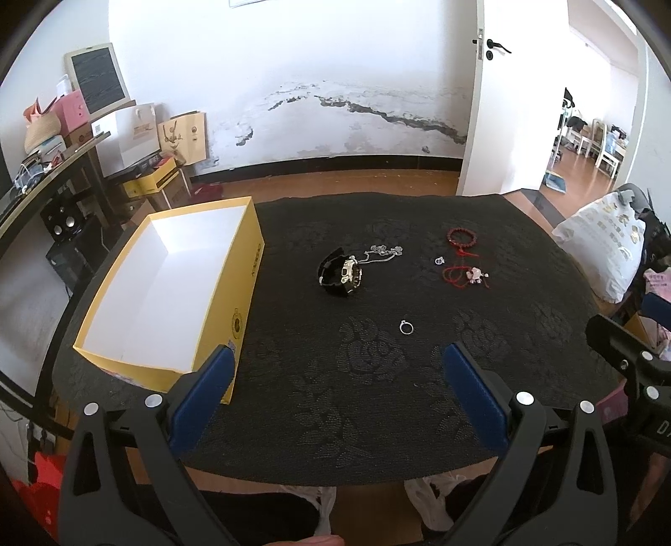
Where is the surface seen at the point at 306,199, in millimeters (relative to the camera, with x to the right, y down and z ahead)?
(-72, -175, 599)

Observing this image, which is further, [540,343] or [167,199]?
[167,199]

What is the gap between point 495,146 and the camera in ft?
3.663

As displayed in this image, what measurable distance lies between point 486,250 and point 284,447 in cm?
48.4

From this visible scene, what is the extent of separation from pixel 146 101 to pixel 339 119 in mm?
1386

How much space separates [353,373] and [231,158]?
1741 mm

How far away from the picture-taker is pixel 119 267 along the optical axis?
0.332 meters

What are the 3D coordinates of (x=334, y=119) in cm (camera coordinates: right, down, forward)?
(-1.4, -97.2, 144.0)

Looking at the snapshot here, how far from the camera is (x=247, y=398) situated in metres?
0.289

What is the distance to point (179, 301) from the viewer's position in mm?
395

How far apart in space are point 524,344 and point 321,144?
5.328ft

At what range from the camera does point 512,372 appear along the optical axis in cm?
28.5

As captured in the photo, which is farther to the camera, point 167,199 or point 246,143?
point 246,143

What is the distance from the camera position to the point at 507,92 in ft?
2.884

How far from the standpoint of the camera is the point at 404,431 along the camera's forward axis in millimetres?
254

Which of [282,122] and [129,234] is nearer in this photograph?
[129,234]

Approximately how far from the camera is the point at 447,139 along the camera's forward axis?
152.3cm

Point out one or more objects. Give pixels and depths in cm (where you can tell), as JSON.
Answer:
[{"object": "red bead bracelet", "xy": [461, 236]}, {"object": "pink charm", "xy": [477, 274], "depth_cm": 40.7}, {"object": "ring", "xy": [406, 327]}, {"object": "box", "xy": [235, 294], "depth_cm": 32.8}, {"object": "watch", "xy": [342, 273], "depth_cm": 37.5}, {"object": "worktop", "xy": [524, 335], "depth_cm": 32.1}]
